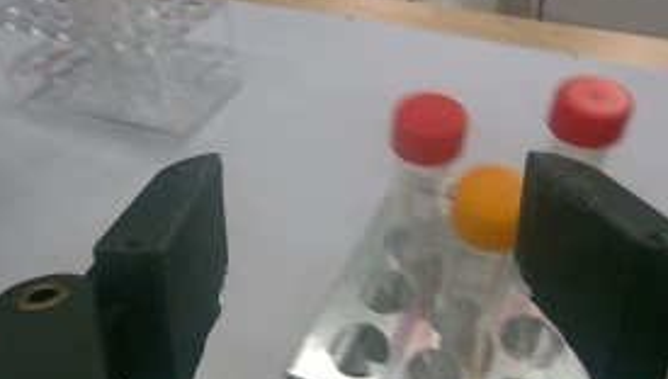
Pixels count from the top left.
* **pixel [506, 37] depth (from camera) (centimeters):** 50
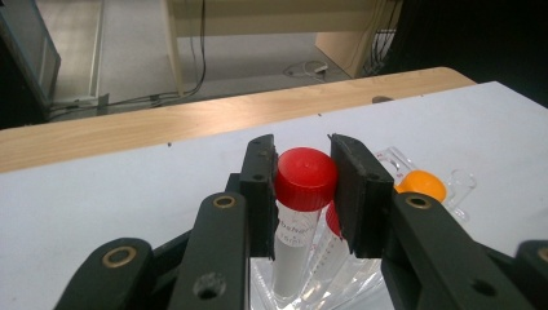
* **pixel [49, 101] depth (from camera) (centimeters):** 136
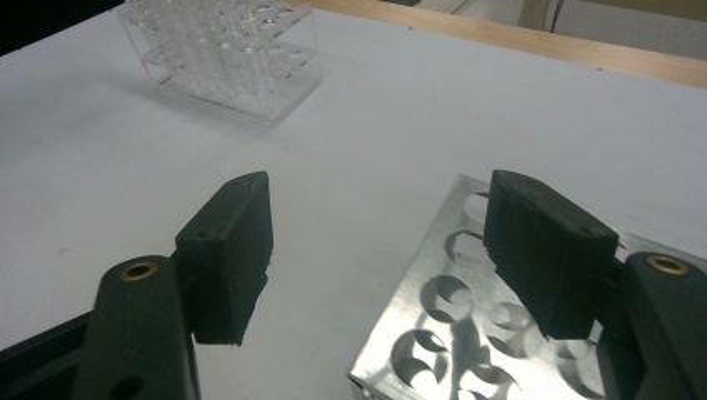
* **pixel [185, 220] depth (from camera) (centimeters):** 25
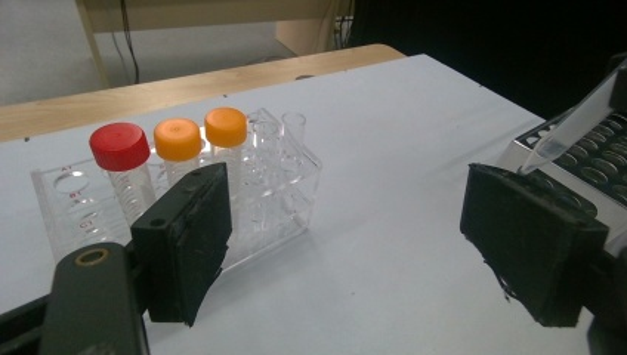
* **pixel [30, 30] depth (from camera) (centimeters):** 193
